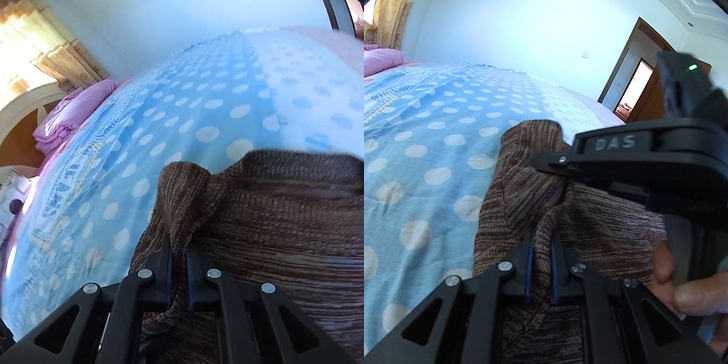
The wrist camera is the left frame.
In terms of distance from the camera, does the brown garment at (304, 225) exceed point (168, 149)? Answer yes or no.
no
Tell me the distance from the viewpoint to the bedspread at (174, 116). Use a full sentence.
Relative to the camera, the bedspread at (174, 116) sits at a depth of 30.9 centimeters.
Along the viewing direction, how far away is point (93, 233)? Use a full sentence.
From the viewpoint of this photo, point (93, 233) is 22.5 centimeters away.
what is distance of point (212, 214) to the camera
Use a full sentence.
From the viewpoint of this photo, point (212, 214) is 12.2 centimeters away.
